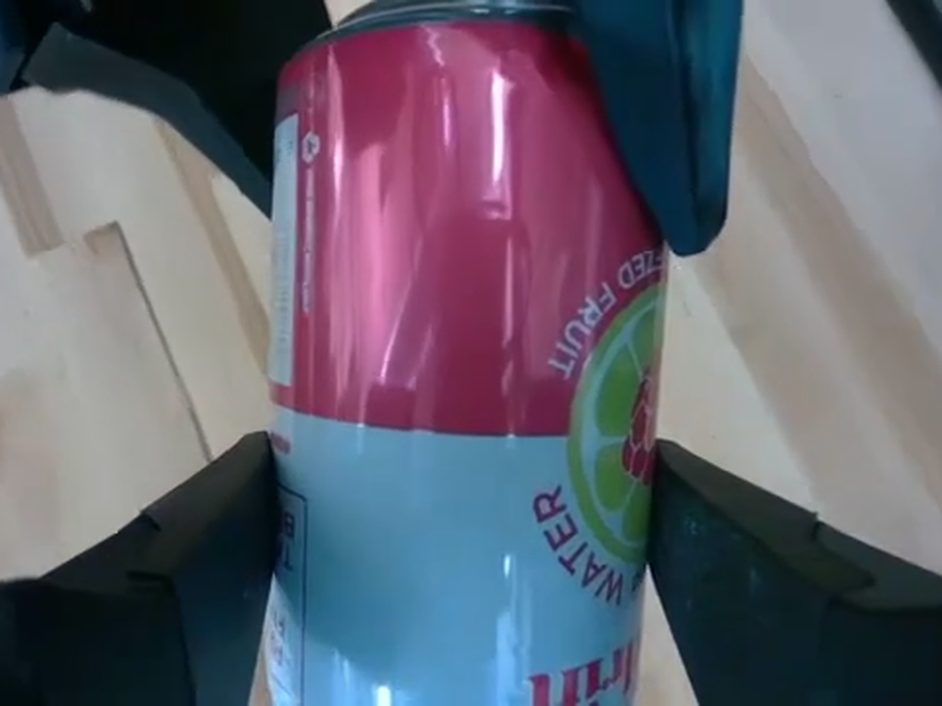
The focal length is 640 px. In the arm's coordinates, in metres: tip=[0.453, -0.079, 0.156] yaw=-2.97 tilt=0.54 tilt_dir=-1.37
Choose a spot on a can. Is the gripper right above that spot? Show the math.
Can: pixel (471, 255)
Spot straight below the gripper: (464, 470)
Offset right in the picture: about -0.002 m
Offset up in the picture: about 0.026 m
Picture right, in the arm's axes = (cos(yaw), sin(yaw)) = (cos(-2.97), sin(-2.97)) = (-0.985, -0.171)
Picture up, in the arm's axes = (-sin(yaw), cos(yaw)) = (0.171, -0.985)
Move = offset right * picture right + offset up * picture up = -0.002 * (-0.985, -0.171) + 0.026 * (0.171, -0.985) = (0.006, -0.025) m
Goal = tip + move = (0.453, -0.079) + (0.006, -0.025) = (0.459, -0.104) m
Distance to move = sqrt(0.006^2 + (-0.025)^2) = 0.026 m
Lined up (within 0.02 m)? 0.026 >= 0.02, so no
